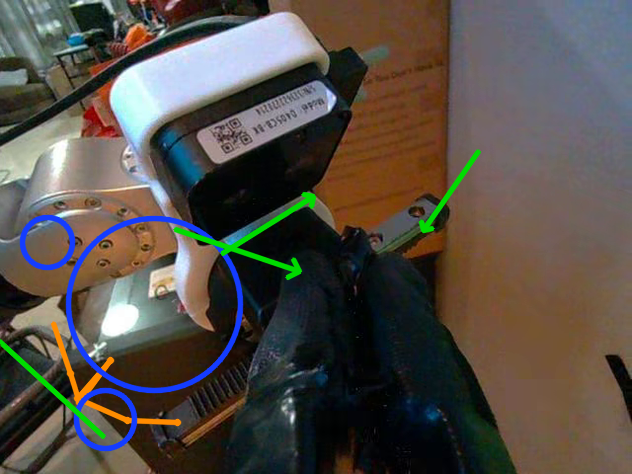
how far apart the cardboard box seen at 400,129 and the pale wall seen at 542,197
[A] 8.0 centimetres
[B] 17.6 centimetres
[B]

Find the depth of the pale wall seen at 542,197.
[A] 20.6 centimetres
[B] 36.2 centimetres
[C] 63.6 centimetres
[B]

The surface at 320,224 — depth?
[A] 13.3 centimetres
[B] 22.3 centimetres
[A]

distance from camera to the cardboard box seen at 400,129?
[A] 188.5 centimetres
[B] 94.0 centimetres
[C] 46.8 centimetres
[C]

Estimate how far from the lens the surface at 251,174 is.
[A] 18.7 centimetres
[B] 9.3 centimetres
[B]

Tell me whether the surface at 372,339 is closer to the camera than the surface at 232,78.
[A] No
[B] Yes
[B]

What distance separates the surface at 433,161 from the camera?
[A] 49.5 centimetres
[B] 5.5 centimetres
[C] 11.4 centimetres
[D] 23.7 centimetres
[A]

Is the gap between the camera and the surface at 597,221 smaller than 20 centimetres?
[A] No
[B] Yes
[A]

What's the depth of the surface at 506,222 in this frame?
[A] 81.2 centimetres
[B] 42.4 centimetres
[B]

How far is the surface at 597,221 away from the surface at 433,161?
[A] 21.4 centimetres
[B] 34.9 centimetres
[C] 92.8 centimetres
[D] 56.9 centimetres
[A]

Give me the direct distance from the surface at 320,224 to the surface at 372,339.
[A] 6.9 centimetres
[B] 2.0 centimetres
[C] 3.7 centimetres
[A]

